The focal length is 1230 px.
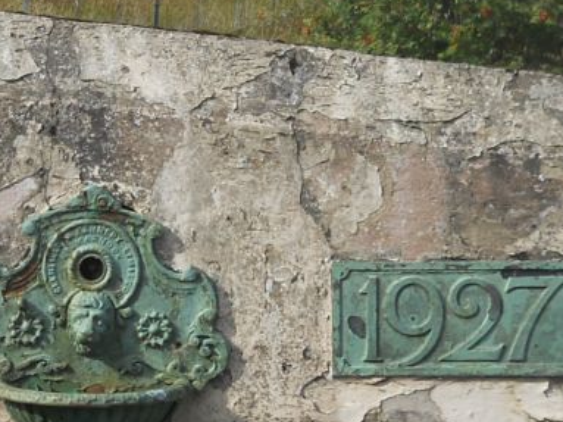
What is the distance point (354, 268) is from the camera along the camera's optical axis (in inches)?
166

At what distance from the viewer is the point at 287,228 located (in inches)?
165

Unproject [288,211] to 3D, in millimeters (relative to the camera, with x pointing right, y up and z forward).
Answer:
(23, 1, 4175)

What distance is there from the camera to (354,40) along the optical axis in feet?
30.5

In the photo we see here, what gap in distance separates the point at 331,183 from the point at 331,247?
220 mm

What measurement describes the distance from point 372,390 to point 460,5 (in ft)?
17.8

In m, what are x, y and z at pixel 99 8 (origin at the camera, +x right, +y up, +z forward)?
(-1.12, 1.25, 7.51)

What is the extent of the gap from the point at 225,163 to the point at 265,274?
0.40 metres

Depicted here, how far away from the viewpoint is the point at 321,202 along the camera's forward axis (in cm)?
418

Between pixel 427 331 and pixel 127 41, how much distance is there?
140 centimetres

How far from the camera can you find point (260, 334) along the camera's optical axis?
13.9ft

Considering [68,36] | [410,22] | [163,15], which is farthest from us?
[410,22]

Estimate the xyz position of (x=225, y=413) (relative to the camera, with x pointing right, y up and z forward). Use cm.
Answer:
(-19, -69, 425)

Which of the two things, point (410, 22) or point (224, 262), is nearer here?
point (224, 262)

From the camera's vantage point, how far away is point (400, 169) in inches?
164

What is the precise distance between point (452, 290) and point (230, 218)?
783 millimetres

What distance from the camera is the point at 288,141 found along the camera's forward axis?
4.15 meters

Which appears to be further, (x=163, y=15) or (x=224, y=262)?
(x=163, y=15)

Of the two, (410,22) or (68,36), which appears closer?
(68,36)

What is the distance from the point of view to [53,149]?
13.2ft

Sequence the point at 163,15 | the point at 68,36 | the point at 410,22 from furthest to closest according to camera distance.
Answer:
1. the point at 410,22
2. the point at 163,15
3. the point at 68,36

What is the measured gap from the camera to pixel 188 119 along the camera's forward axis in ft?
13.5

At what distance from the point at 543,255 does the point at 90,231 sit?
1.52 meters
